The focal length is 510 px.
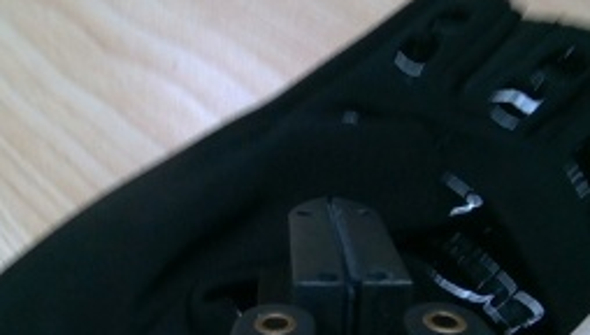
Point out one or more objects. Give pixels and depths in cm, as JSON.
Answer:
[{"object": "black glove", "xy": [261, 229], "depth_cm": 12.5}]

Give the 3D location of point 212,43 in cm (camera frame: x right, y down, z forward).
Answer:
(-2.8, -4.1, 17.2)

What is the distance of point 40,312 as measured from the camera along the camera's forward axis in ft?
0.345

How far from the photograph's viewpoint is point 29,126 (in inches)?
6.06

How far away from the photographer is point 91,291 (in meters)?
0.109

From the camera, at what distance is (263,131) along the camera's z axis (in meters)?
0.146

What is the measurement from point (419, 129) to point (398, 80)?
0.076 ft

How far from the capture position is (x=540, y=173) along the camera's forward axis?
0.128m

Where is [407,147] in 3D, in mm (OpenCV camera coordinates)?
(31, -5, 139)

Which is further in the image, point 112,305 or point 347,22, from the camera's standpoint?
point 347,22

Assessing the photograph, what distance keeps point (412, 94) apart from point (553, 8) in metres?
0.067

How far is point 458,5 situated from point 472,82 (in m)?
0.034

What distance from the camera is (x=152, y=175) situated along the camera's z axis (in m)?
0.139

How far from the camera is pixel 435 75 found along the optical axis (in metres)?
0.161

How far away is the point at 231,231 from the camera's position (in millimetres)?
125

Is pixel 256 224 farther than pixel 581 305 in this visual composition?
Yes

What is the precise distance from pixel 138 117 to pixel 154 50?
0.091 ft

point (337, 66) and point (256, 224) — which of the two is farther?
point (337, 66)
